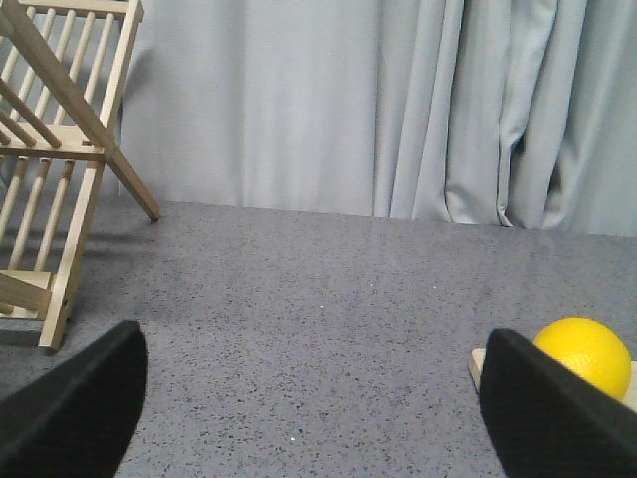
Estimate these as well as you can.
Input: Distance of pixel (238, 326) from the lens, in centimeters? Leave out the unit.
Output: 46.2
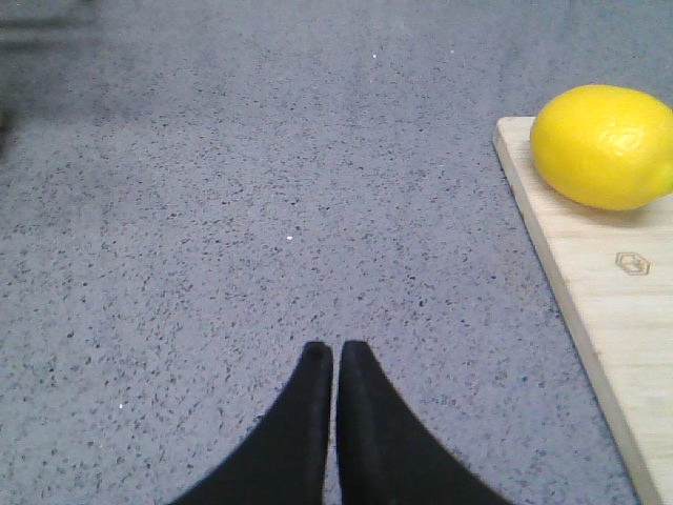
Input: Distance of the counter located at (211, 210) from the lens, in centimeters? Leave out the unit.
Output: 32.9
